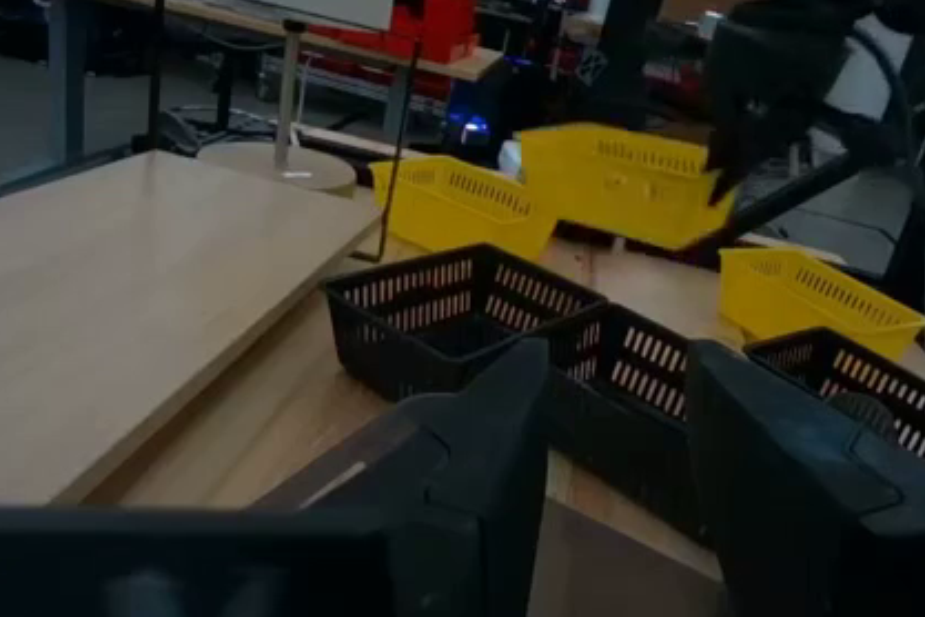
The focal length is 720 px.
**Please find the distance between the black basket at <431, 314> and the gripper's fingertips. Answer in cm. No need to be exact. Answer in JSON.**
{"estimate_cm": 42}

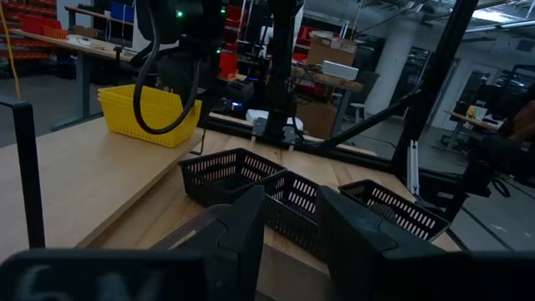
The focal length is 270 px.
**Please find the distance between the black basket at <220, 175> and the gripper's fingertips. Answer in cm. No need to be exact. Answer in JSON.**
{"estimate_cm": 41}

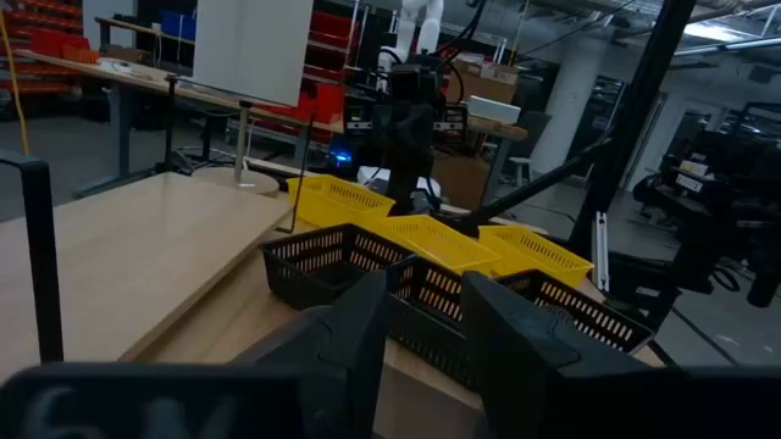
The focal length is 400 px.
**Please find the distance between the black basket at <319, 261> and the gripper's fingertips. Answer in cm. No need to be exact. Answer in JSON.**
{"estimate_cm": 41}

